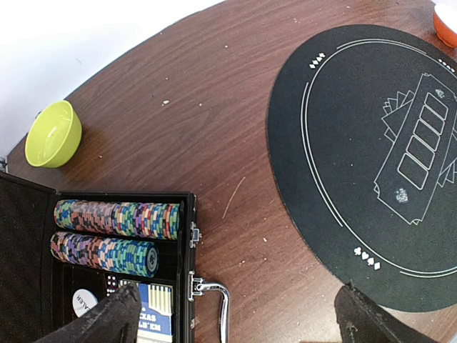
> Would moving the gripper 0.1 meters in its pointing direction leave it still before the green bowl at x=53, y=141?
yes
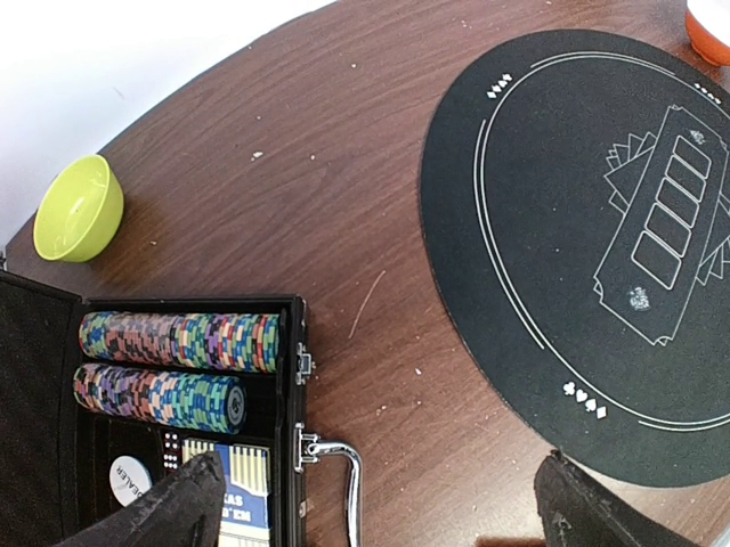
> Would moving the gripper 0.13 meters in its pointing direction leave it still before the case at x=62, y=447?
no
